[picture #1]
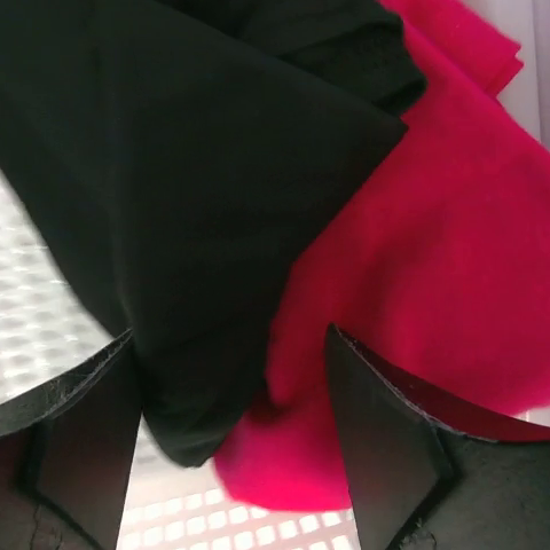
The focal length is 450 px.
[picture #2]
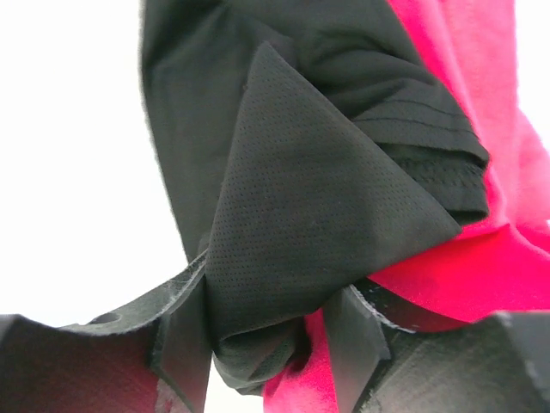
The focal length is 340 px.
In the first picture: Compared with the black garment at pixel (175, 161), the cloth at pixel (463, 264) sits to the right in the photo.
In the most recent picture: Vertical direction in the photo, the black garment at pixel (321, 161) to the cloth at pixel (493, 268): down.
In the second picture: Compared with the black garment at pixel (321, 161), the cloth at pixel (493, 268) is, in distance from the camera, farther.
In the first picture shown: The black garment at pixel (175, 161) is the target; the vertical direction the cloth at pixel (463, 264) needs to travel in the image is up.
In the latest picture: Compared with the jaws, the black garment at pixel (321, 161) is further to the right in the image.
